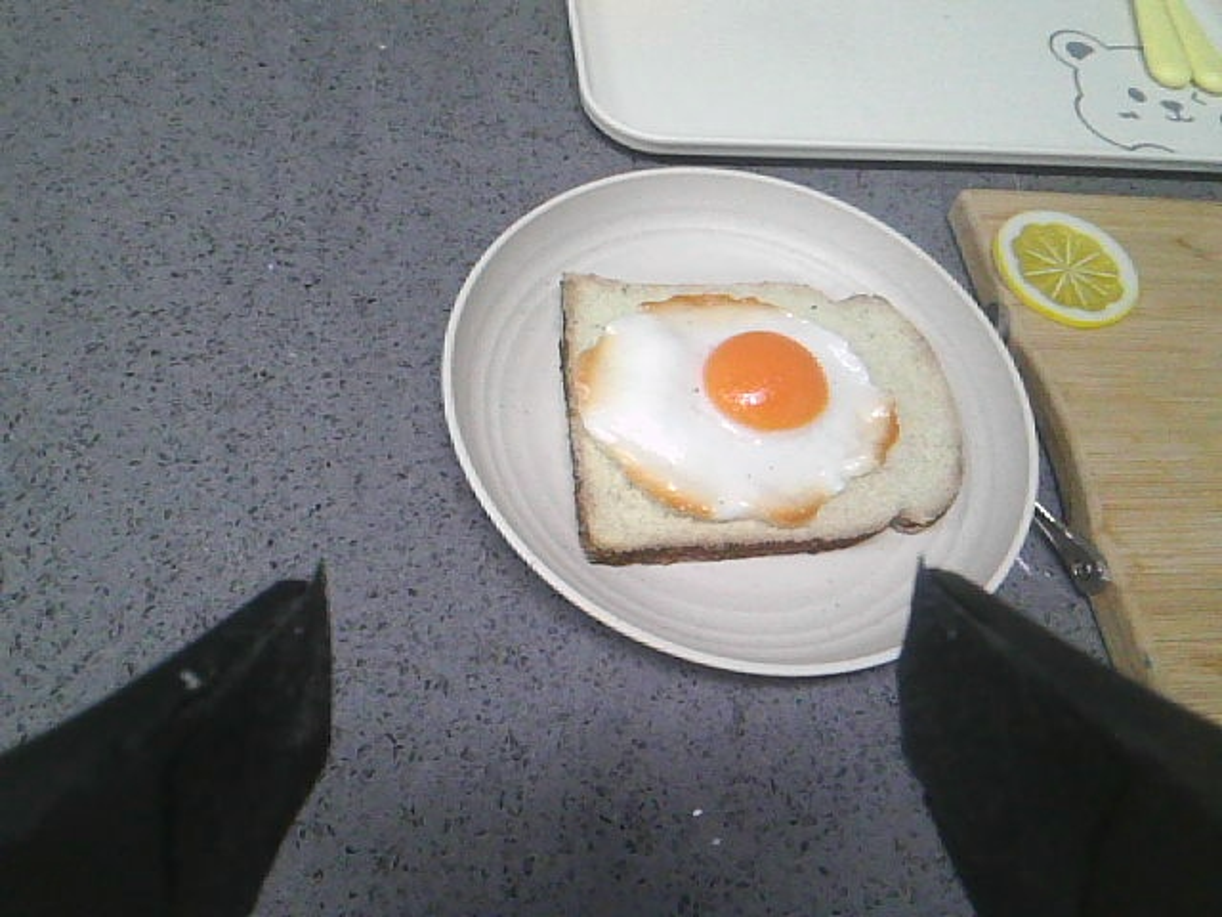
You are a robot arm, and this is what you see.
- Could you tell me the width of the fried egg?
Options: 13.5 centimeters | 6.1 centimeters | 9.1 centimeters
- 9.1 centimeters
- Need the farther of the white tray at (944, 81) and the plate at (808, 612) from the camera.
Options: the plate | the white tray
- the white tray
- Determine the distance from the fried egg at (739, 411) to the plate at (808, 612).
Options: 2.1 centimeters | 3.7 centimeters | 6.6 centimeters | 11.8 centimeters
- 6.6 centimeters
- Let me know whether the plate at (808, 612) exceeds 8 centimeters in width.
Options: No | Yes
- Yes
